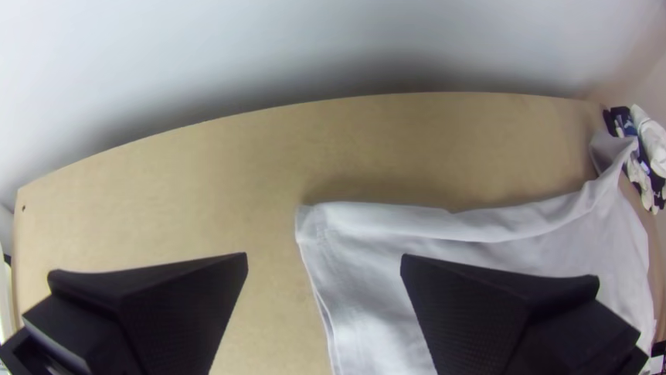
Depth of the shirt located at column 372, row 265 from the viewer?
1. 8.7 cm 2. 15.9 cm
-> 2
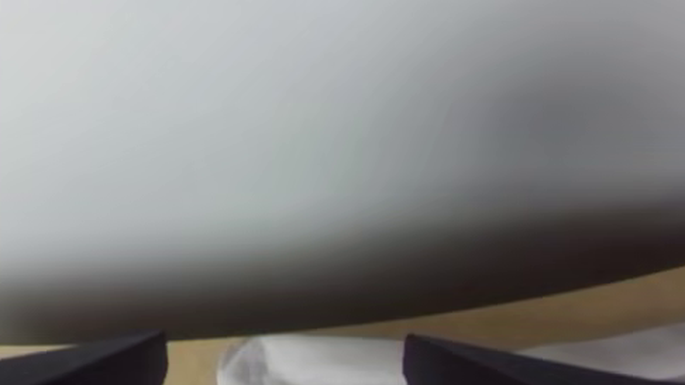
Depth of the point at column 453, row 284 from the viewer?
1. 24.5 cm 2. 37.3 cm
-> 2
